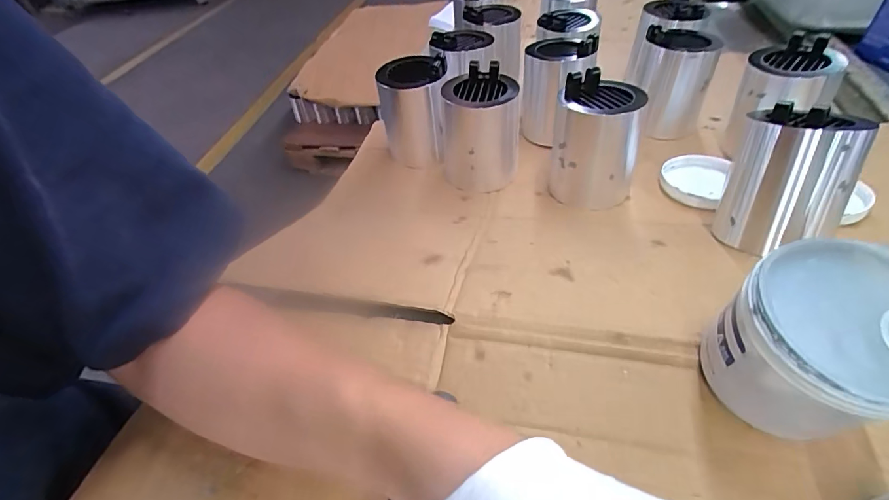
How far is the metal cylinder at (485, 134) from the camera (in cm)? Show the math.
Opposite edges: (475, 61), (475, 192)
Real size ≈ 15.5 cm
Apparent size = 192 - 61 = 131 px
Focal length ≈ 440 px
Depth = focal length × real size / apparent size = 440 × 15.5 / 131 = 52.1 cm
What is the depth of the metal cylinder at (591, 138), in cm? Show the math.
Opposite edges: (599, 68), (573, 206)
Real size ≈ 15.1 cm
Apparent size = √((599 - 573)² + (206 - 68)²) = 140 px
Depth = focal length × real size / apparent size = 440 × 15.1 / 140 = 47.5 cm
